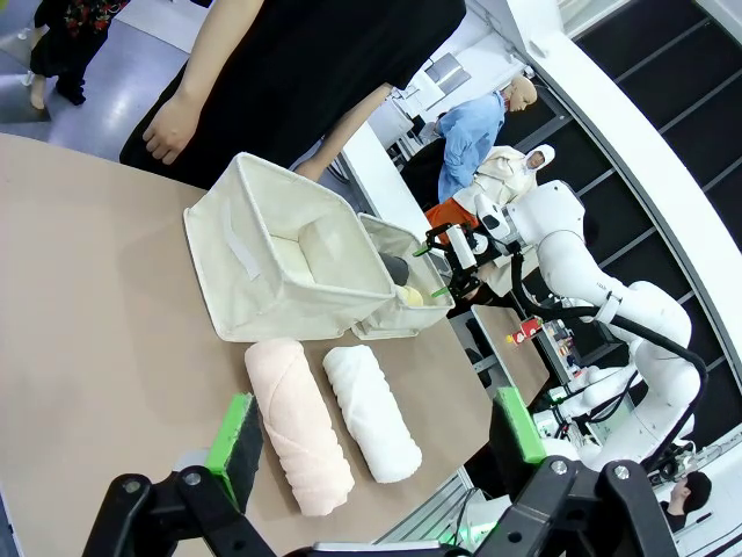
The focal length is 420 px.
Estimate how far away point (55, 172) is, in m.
0.40
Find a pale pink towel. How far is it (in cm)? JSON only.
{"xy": [299, 424], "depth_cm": 45.3}
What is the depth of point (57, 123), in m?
1.22
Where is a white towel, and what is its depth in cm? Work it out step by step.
Pixel: (371, 411)
Opposite edges: (339, 347), (402, 480)
Span in pixels = sqrt((402 - 339)^2 + (480 - 347)^2) = 147 px
Actual span ≈ 21.5 cm
Depth = focal length * actual span / span in pixels = 420 * 21.5 / 147 = 61.4 cm
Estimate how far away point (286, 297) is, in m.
0.49
